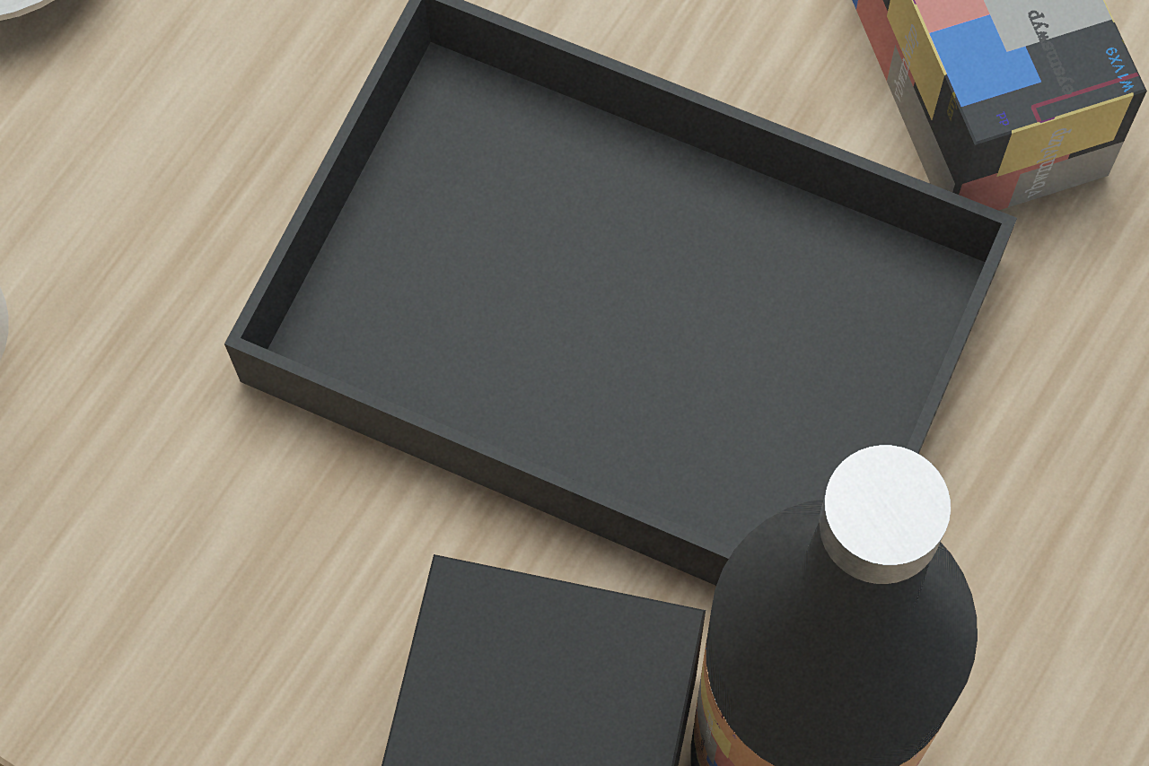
Can you see whether the bottle located at (839,626) or the tray located at (609,289) is farther from the camera? Answer in a sentence.
I think the tray.
Q: distance between the tray located at (609,289) and pixel (249,56)? Tell me briefly.
~177 millimeters
Find the real distance, not the image one, between pixel (927,273) and the bottle located at (839,626). Answer in a sentence.
My estimate is 317 millimeters.
Estimate, in the real 3D scene, the distance from pixel (637,228) to pixel (556,655). Tell me briefly.
Best guess: 215 millimeters.
Estimate how far from the lens pixel (455,223) is. Answer in a sentence.
It's 921 millimeters away.
Seen from the camera, which is farther off, pixel (556,655) or pixel (927,273)? Answer in a sentence.
It's pixel (927,273).
What's the range from the camera to pixel (249,56)? Tell me briefly.
952 millimeters from the camera.
How far do you reckon pixel (740,514) is from pixel (942,56)? Tell me briefly.
Roughly 183 millimeters.
